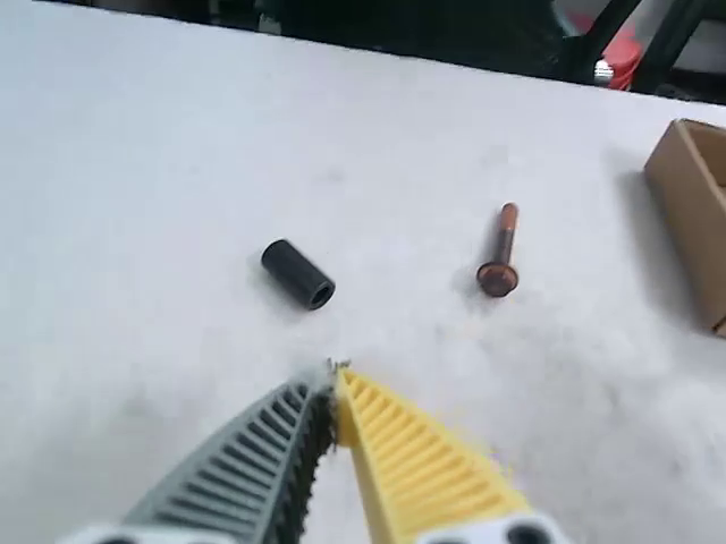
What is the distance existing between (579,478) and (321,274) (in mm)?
139

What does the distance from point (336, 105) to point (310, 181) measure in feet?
0.306

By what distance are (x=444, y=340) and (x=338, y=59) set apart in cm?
28.2

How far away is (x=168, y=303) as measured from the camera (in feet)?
0.772

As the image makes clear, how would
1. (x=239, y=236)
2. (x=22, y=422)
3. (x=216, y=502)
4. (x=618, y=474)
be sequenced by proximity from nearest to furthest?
(x=216, y=502)
(x=22, y=422)
(x=618, y=474)
(x=239, y=236)

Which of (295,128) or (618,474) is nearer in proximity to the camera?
(618,474)

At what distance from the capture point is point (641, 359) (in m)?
0.255

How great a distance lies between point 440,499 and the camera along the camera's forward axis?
0.282 ft

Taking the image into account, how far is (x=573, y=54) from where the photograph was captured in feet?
2.459

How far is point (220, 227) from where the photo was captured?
274 mm

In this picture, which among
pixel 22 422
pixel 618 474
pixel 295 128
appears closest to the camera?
pixel 22 422

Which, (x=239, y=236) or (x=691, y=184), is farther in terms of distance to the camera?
(x=691, y=184)

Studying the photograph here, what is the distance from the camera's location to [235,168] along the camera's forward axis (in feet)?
1.015

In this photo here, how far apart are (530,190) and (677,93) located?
2008mm

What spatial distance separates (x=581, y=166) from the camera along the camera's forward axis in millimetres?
366

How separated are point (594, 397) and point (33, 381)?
23.8 centimetres

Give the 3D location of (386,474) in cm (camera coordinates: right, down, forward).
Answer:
(0.4, 3.7, 9.3)

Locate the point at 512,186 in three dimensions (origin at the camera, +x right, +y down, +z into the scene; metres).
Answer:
(0.098, -0.057, 0.338)

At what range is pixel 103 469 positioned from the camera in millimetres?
183

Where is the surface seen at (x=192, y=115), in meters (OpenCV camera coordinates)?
(-0.114, -0.104, 0.340)

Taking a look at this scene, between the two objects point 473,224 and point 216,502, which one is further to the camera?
point 473,224

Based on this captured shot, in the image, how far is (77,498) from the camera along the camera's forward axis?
17.6 centimetres
